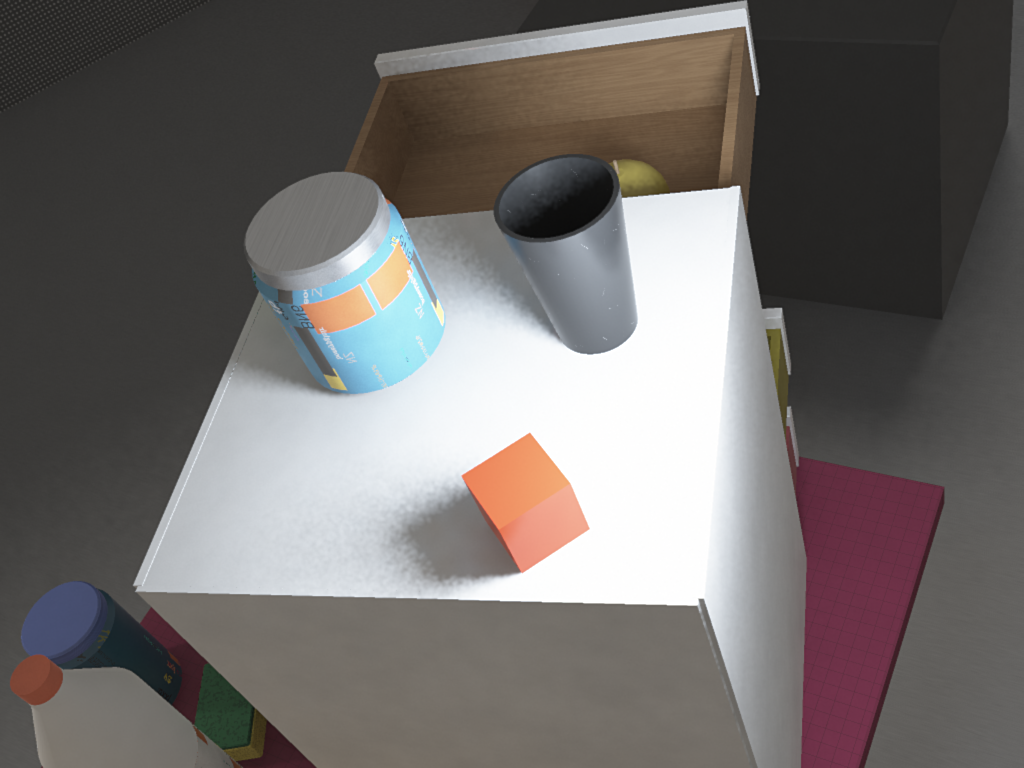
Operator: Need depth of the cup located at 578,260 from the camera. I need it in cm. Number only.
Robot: 59
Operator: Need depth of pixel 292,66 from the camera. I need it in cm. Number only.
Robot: 350
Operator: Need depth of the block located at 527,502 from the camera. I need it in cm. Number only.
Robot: 55
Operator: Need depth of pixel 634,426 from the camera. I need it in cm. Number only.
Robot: 61
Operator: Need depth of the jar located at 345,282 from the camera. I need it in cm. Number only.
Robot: 62
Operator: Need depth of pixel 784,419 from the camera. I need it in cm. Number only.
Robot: 100
